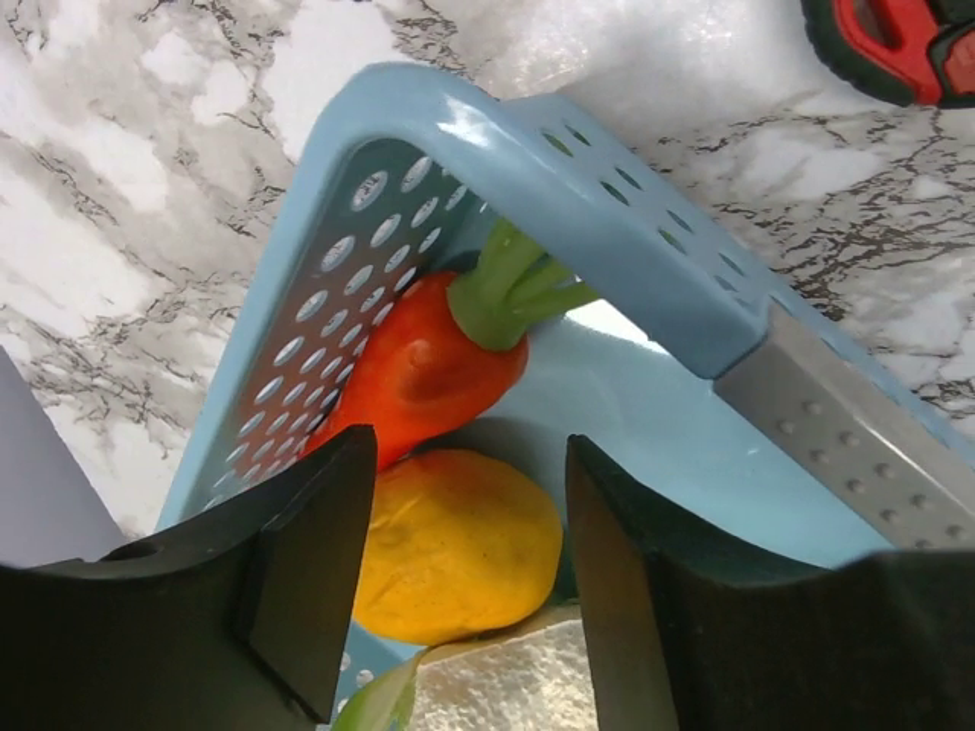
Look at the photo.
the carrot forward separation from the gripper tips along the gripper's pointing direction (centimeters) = 2.4
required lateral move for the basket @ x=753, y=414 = right
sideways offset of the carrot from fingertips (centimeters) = 0.5 to the left
